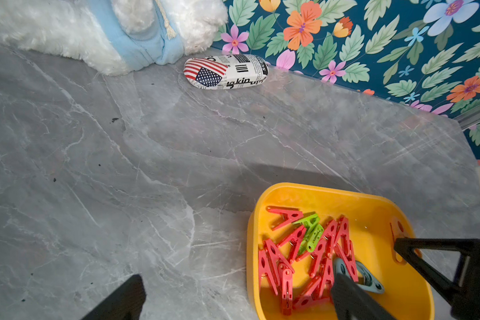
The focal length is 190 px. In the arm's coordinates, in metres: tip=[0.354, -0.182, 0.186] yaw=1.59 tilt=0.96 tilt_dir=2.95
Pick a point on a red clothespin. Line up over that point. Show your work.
Red clothespin: pixel (290, 215)
Spot straight below the gripper: (202, 279)
Error right in the image ≈ 0.122 m
Error up in the image ≈ 0.081 m
Image right, in the arm's axes = (cos(yaw), sin(yaw)) = (cos(1.59), sin(1.59)) = (-0.019, 1.000)
Image up, in the arm's axes = (-sin(yaw), cos(yaw)) = (-1.000, -0.019)
Move = error right × image right + error up × image up = 0.122 × (-0.019, 1.000) + 0.081 × (-1.000, -0.019) = (-0.083, 0.120) m
New position = tip + move = (0.354, -0.182) + (-0.083, 0.120) = (0.271, -0.062) m
Length of the move = √((-0.083)² + 0.120²) = 0.146 m
Lined up before moving (within 0.02 m)? 0.146 ≥ 0.02, so no
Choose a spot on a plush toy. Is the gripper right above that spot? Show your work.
Plush toy: pixel (122, 34)
Spot straight below the gripper: (202, 279)
Error right in the image ≈ -0.136 m
Error up in the image ≈ 0.267 m
Image right, in the arm's axes = (cos(yaw), sin(yaw)) = (cos(1.59), sin(1.59)) = (-0.019, 1.000)
Image up, in the arm's axes = (-sin(yaw), cos(yaw)) = (-1.000, -0.019)
Move = error right × image right + error up × image up = -0.136 × (-0.019, 1.000) + 0.267 × (-1.000, -0.019) = (-0.264, -0.141) m
New position = tip + move = (0.354, -0.182) + (-0.264, -0.141) = (0.090, -0.323) m
Length of the move = √((-0.264)² + (-0.141)²) = 0.299 m
Lined up (within 0.02 m)? 0.299 ≥ 0.02, so no
